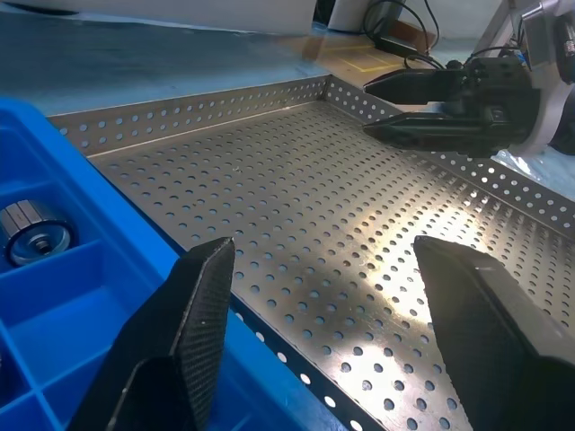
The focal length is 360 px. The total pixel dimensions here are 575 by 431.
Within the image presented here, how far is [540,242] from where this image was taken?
382 millimetres

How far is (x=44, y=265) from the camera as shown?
0.518ft

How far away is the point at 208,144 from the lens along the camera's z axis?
0.349 meters

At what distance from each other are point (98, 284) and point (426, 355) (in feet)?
0.668

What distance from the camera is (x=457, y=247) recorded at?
0.278 ft

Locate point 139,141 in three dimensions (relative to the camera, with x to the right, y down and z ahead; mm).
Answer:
(-133, -69, 318)

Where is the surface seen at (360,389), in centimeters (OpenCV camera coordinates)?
(4.2, 9.7, 19.7)

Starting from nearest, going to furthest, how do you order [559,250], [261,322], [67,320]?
[67,320] < [261,322] < [559,250]

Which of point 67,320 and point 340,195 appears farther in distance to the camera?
point 340,195

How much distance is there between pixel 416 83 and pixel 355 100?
27.0cm

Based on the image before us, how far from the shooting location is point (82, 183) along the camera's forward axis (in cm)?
17.7

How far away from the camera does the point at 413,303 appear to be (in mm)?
260

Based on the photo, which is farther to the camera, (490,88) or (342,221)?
(342,221)

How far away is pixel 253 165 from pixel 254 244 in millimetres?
105

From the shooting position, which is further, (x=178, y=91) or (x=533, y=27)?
(x=178, y=91)

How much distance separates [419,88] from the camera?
27.4 centimetres

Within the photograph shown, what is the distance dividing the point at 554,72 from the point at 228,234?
23.0 centimetres

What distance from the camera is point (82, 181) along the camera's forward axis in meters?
0.177

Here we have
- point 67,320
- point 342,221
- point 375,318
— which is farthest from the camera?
point 342,221

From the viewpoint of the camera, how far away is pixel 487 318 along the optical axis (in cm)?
6.8

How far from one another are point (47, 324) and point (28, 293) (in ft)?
0.072

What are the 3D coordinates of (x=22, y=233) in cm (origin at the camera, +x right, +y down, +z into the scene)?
(-12.9, 0.8, 16.9)

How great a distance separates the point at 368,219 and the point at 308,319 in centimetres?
13.8
